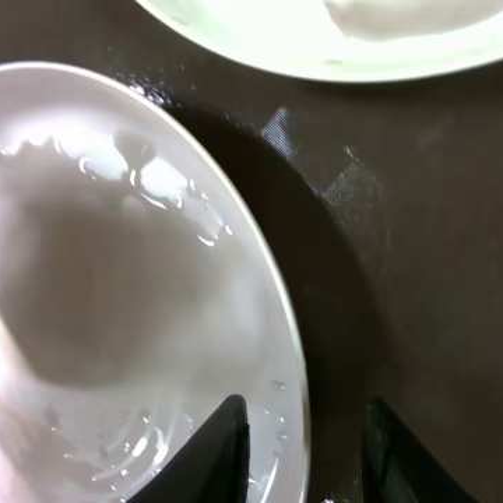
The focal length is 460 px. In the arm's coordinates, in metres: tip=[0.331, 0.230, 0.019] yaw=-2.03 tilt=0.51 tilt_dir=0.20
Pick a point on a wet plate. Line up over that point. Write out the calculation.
Wet plate: pixel (39, 176)
Going straight down, the gripper lands at: (336, 379)
Gap right in the picture ≈ -0.099 m
Gap up in the picture ≈ 0.057 m
Picture right, in the arm's axes = (cos(yaw), sin(yaw)) = (cos(-2.03), sin(-2.03)) = (-0.443, -0.896)
Picture up, in the arm's axes = (-sin(yaw), cos(yaw)) = (0.896, -0.443)
Move = gap right · picture right + gap up · picture up = -0.099 · (-0.443, -0.896) + 0.057 · (0.896, -0.443) = (0.095, 0.063) m
New position = tip + move = (0.331, 0.230) + (0.095, 0.063) = (0.426, 0.293) m
Length of the move = √(0.095² + 0.063²) = 0.114 m
Lined up already (within 0.02 m)? 0.114 ≥ 0.02, so no
